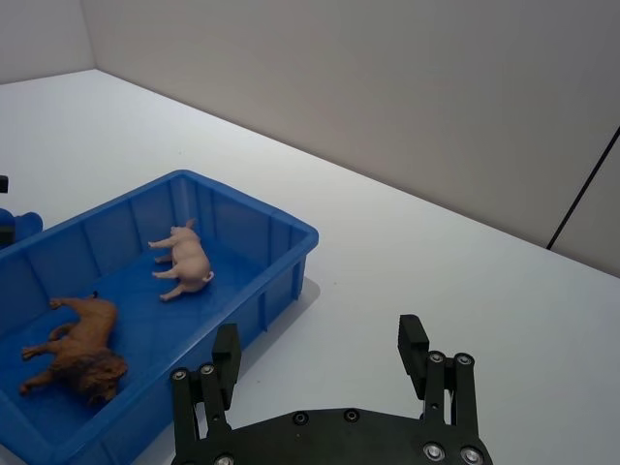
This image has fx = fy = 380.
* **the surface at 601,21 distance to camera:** 0.343 m
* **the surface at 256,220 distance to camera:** 0.363 m
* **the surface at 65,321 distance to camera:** 0.317 m
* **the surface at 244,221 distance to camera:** 0.373 m
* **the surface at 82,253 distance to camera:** 0.332 m
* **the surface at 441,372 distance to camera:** 0.144 m
